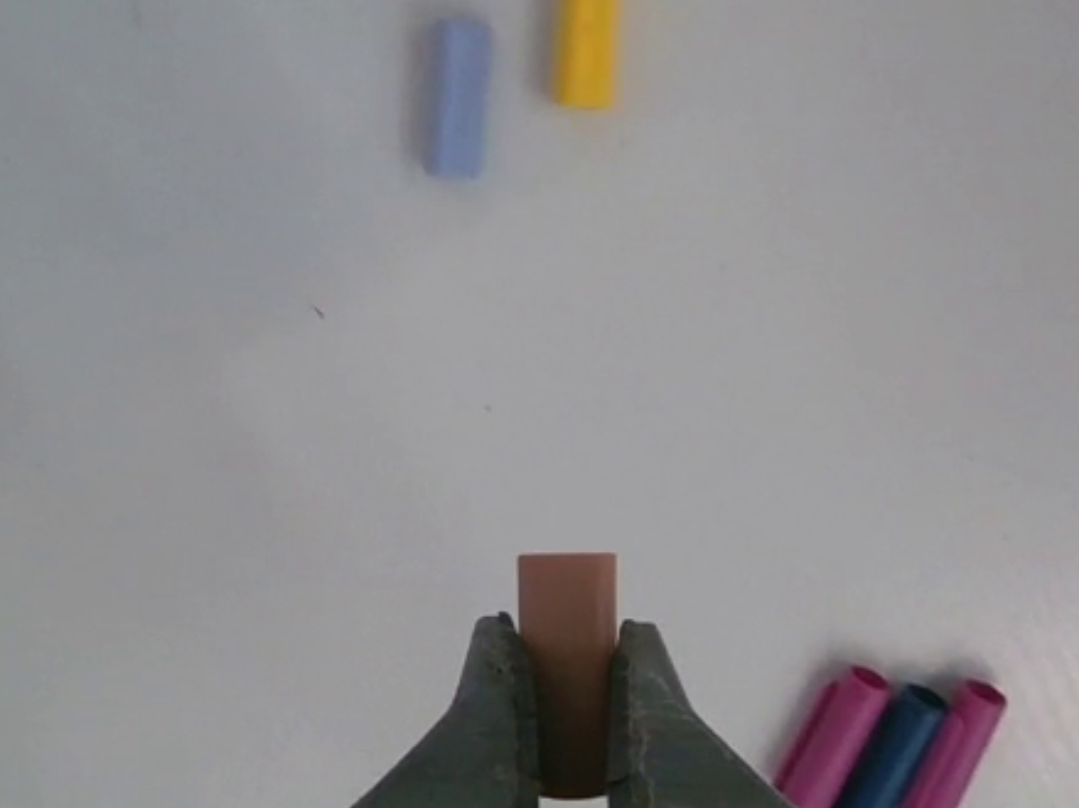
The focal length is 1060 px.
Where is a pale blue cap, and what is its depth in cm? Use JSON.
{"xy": [458, 94], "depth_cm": 21.6}
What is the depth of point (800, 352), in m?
0.226
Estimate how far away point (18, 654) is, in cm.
28.5
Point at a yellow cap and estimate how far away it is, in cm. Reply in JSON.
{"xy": [588, 23], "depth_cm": 20.5}
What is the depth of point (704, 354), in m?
0.230
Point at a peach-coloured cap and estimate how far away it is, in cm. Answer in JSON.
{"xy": [568, 590], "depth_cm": 12.9}
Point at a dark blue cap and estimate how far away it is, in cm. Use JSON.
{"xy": [890, 762], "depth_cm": 24.4}
